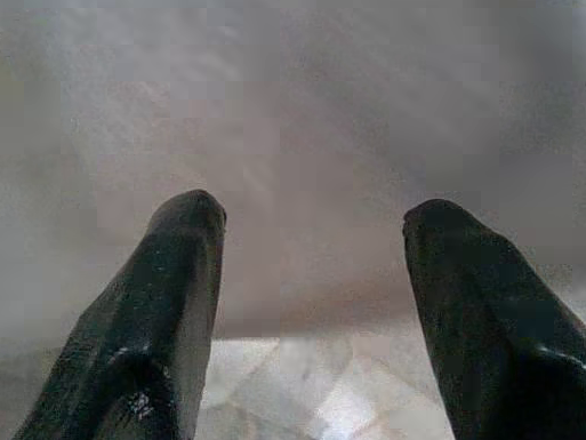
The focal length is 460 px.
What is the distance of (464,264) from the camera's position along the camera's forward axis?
75 millimetres

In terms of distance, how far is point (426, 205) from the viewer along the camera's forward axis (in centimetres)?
10.7

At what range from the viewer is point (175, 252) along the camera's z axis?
2.69 inches

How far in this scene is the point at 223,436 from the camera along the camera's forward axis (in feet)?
2.333
